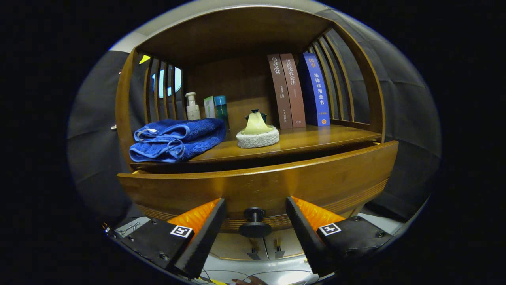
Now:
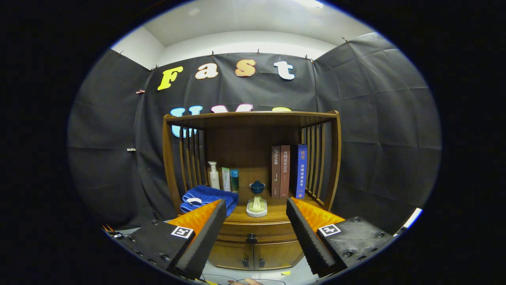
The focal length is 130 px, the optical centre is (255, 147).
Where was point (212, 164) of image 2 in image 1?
[190, 94]
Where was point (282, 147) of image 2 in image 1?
[281, 55]
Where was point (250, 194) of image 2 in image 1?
hidden
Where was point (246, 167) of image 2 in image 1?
[238, 99]
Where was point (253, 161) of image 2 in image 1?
[246, 91]
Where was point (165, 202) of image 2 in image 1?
hidden
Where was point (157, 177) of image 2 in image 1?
hidden
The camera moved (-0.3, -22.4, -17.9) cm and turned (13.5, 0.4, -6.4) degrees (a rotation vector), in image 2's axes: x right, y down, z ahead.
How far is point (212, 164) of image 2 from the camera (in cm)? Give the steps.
In image 1: (190, 94)
Lens distortion: too large to triangulate
Estimated depth ≈ 58.0 cm
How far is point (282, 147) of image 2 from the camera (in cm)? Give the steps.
In image 1: (281, 55)
Lens distortion: too large to triangulate
Estimated depth ≈ 52.3 cm
